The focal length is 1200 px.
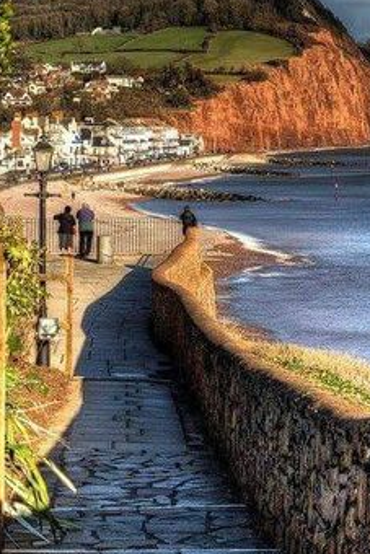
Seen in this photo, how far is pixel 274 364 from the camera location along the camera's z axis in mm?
9240

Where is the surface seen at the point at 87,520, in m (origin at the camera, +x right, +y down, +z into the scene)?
(-0.62, 1.53, 7.72)

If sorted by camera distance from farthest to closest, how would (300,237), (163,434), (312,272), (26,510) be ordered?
(300,237)
(312,272)
(163,434)
(26,510)

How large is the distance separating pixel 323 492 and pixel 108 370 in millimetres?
8796

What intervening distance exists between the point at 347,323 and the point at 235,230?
93.9 ft

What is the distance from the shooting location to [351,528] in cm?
559

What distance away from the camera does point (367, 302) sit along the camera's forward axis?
31.7 m

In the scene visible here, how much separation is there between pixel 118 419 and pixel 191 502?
3092 millimetres

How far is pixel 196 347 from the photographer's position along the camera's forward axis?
12.1m

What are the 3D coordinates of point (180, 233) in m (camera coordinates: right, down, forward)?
(-0.17, -1.55, 42.92)

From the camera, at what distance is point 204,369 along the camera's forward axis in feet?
37.1

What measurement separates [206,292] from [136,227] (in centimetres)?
2240

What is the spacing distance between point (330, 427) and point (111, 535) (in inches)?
73.5

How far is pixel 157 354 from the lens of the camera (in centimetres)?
1615

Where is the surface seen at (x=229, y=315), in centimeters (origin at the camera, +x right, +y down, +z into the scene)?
(99, 85, 2712)

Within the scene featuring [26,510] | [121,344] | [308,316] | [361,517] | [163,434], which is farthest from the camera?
[308,316]

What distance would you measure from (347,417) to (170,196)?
73.7 meters

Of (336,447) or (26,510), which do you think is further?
(26,510)

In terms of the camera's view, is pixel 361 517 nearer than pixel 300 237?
Yes

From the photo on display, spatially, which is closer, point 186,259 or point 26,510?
point 26,510

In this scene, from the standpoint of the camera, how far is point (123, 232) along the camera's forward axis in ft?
136

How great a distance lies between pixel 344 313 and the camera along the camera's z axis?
29.1m

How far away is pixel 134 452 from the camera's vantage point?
10037mm
